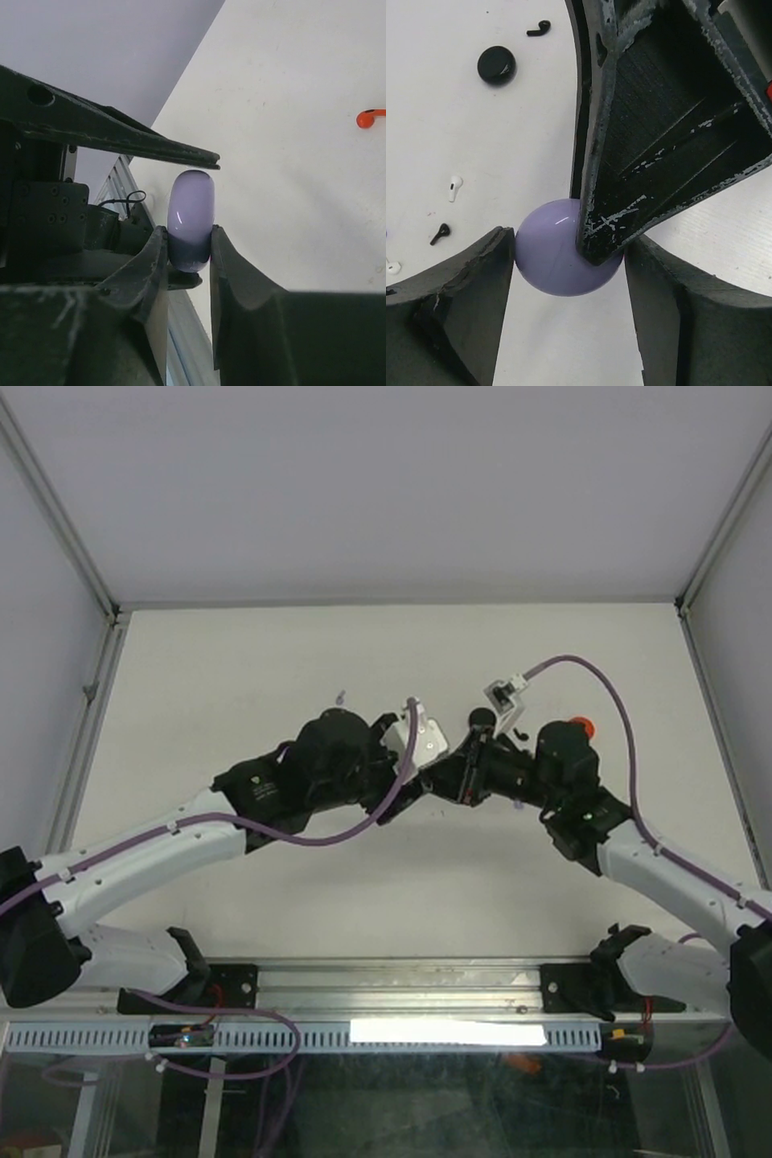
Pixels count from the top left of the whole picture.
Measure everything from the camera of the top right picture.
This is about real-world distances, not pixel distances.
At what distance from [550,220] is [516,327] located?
0.259 m

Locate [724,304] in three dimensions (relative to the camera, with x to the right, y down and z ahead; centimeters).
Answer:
(2.8, 2.1, 6.1)

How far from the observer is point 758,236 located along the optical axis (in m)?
0.312

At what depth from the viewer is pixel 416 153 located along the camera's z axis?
404 millimetres

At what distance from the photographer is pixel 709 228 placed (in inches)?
12.64

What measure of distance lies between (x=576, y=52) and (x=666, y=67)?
3.9 cm

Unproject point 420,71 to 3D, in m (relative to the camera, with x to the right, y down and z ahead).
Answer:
(-0.218, -0.167, 0.424)

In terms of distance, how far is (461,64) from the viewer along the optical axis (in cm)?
41.3

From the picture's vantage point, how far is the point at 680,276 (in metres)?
0.087

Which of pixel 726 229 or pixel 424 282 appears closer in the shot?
pixel 424 282

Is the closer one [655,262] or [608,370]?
[655,262]

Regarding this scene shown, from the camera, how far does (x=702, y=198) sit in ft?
0.376

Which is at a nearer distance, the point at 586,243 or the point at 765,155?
the point at 765,155

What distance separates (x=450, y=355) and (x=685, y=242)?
0.286 m

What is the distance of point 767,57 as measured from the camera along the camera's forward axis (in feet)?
0.302

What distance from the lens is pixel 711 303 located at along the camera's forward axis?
6.3 centimetres

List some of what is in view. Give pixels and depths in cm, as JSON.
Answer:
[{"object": "charging case", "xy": [555, 260], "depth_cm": 13.1}]

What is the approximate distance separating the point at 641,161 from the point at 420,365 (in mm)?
88
